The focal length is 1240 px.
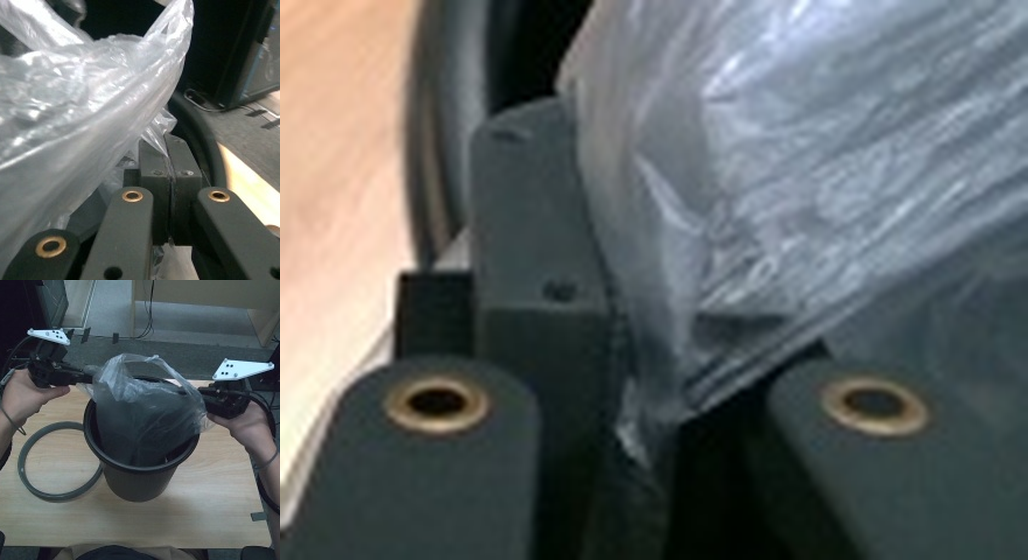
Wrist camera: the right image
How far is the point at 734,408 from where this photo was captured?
0.089 m

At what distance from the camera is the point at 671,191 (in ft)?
0.320

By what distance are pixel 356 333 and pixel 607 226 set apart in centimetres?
34.8

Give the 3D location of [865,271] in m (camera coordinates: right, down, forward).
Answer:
(0.015, -0.001, 0.096)

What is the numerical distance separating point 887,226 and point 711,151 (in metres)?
0.014

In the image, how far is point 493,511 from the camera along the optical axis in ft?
0.217

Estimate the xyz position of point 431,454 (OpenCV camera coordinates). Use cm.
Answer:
(-1.3, 1.0, 7.0)

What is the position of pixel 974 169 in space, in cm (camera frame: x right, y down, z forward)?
(2.5, -0.9, 10.2)

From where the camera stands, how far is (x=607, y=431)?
89 mm

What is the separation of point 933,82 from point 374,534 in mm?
62

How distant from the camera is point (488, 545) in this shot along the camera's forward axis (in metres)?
0.063

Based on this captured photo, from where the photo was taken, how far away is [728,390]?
0.089 metres

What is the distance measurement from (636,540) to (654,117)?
34 mm

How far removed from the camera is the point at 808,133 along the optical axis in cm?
10.0

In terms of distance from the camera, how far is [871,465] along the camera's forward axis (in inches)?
2.86

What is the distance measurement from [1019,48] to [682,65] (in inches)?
1.10

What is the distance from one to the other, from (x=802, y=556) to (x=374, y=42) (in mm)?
461

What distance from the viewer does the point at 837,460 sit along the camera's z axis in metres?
0.073
